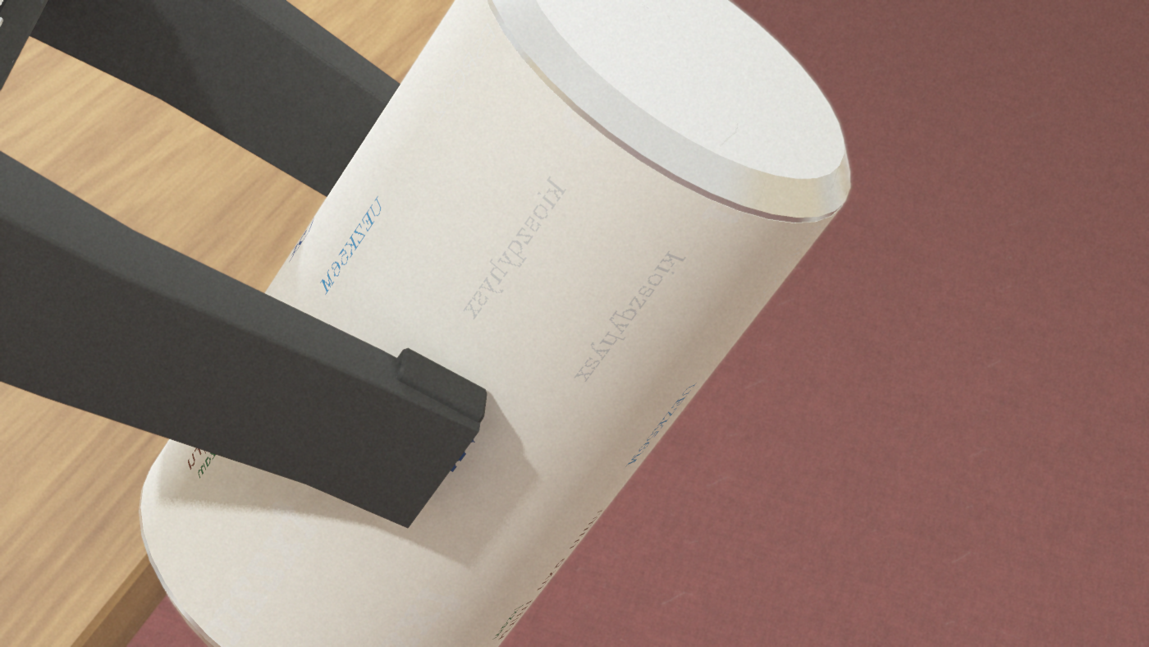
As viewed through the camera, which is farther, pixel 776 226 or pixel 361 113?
pixel 361 113

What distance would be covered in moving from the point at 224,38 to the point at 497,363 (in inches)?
3.56

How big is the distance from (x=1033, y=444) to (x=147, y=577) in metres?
1.911

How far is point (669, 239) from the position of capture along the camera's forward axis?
0.359 metres

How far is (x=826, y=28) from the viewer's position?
148.78 inches

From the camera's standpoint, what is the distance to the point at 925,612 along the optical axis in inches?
87.31

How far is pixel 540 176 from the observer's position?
35.7 cm

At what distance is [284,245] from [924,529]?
144.1cm

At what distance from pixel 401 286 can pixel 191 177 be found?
69.7 centimetres

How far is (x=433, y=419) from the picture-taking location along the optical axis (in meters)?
0.363

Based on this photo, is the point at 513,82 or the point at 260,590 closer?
the point at 513,82

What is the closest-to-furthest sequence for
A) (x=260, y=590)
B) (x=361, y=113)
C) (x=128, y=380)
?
(x=128, y=380), (x=260, y=590), (x=361, y=113)

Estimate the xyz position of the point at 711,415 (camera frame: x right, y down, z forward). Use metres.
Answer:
(0.135, 0.091, 2.480)

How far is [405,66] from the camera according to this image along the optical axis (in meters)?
1.240

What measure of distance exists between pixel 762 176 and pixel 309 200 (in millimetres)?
715

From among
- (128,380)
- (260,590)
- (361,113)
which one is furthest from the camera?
(361,113)

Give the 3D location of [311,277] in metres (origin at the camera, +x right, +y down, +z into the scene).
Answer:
(-0.041, -0.007, 0.388)

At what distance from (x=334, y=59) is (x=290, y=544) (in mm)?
86

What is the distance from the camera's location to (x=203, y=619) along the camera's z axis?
40.4 cm

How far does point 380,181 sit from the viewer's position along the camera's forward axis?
0.377 metres

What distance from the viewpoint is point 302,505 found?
1.278ft

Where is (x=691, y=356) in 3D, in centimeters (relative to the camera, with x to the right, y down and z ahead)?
(1.8, 0.5, 37.8)

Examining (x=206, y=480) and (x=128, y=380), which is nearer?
(x=128, y=380)
